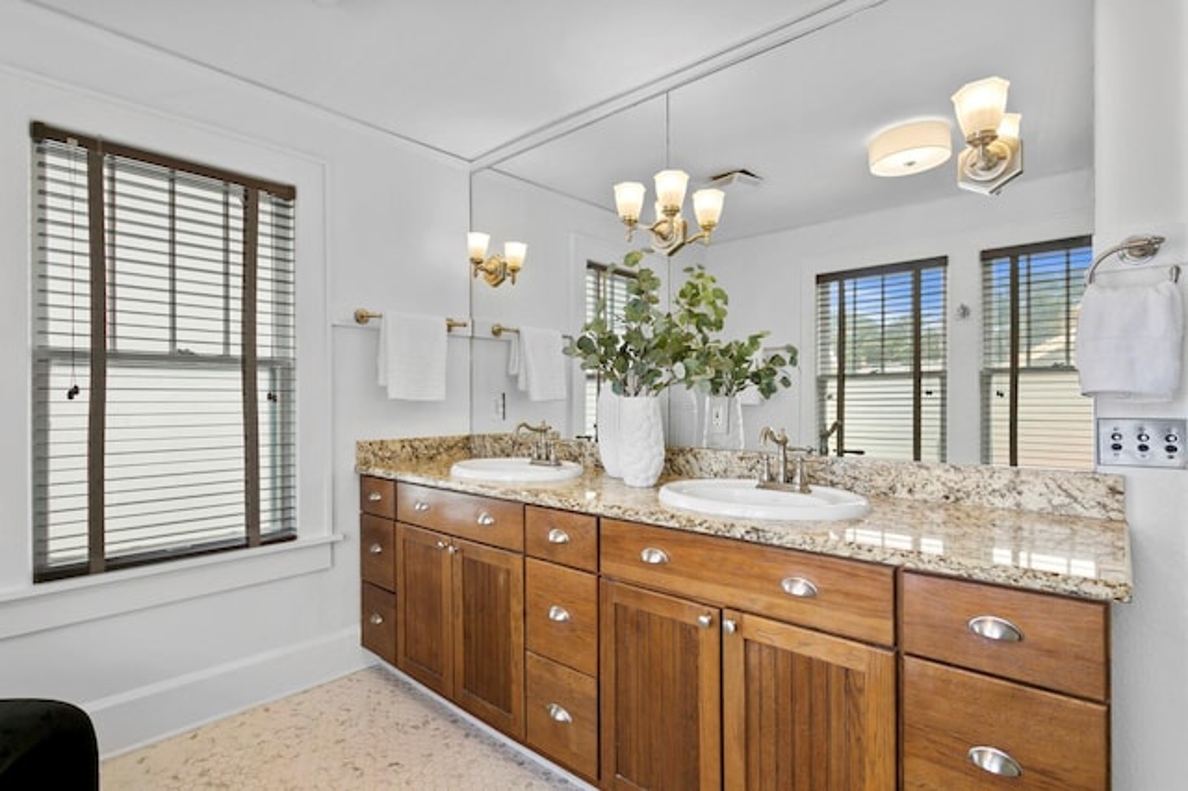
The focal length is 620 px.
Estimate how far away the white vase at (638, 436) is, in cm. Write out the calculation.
Endpoints: (640, 395), (642, 488)
Physical span ≈ 29.8 cm
Apparent span = √((642 - 640)² + (488 - 395)²) = 93 px
Distance = focal length × physical span / apparent span = 620 × 29.8 / 93 = 198.7 cm
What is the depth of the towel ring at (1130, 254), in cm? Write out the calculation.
Endpoints: (1087, 272), (1165, 239)
Physical span ≈ 17.8 cm
Apparent span = √((1165 - 1087)² + (272 - 239)²) = 85 px
Distance = focal length × physical span / apparent span = 620 × 17.8 / 85 = 129.8 cm
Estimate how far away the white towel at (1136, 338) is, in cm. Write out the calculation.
Endpoints: (1129, 284), (1129, 396)
Physical span ≈ 22.6 cm
Apparent span = 396 - 284 = 112 px
Distance = focal length × physical span / apparent span = 620 × 22.6 / 112 = 125.1 cm
